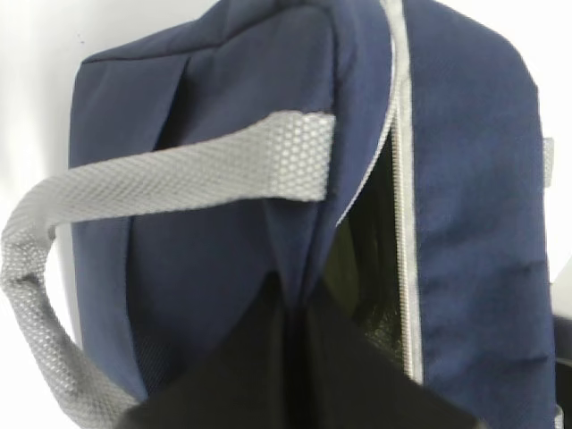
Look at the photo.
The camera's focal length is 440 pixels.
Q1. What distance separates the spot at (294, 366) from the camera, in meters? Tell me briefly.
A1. The spot at (294, 366) appears at a camera distance of 0.099 m.

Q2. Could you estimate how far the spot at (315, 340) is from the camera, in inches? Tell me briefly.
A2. Looking through the camera, the spot at (315, 340) is about 3.3 in away.

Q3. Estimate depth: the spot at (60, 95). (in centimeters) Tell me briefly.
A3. From the lens, the spot at (60, 95) is about 27.8 cm away.

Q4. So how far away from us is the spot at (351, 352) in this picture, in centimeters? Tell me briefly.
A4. The camera sees the spot at (351, 352) at a depth of 7.8 cm.

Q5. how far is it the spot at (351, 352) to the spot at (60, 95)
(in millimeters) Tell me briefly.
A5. The straight-line distance between the spot at (351, 352) and the spot at (60, 95) is 268 mm.

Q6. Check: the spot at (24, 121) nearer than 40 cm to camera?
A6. yes

